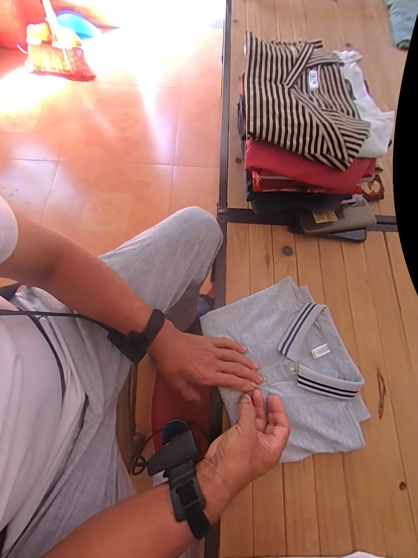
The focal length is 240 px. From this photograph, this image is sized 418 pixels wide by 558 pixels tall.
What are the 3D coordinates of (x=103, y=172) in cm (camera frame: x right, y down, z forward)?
(-45.2, -45.9, 103.4)

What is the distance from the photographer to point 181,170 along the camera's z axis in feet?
3.446

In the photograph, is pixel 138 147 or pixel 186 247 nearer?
pixel 186 247

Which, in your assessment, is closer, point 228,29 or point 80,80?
point 228,29

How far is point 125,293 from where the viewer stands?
362 mm

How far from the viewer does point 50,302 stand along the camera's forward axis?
39.2 cm

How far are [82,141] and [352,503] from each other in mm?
1480

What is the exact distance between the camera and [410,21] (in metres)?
0.781

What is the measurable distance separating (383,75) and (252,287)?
2.727 feet

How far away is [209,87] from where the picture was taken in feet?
4.083

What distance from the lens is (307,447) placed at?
14.86 inches

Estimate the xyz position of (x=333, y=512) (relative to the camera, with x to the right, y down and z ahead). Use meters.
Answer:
(0.193, 0.361, 0.373)

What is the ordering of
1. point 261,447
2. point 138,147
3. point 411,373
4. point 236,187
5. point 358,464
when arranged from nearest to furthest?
1. point 261,447
2. point 358,464
3. point 411,373
4. point 236,187
5. point 138,147

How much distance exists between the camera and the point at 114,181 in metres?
1.016

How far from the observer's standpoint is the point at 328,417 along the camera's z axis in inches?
15.58

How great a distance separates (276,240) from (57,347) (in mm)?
446

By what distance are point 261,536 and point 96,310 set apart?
41.6 centimetres

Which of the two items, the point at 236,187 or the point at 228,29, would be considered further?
the point at 228,29

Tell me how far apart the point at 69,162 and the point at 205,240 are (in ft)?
3.255

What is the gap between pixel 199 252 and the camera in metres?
0.460

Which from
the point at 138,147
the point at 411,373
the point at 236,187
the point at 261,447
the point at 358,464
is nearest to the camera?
the point at 261,447

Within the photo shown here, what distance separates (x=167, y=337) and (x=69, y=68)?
1.539 metres

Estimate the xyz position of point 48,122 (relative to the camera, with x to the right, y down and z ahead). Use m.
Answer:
(-0.761, -0.739, 1.138)
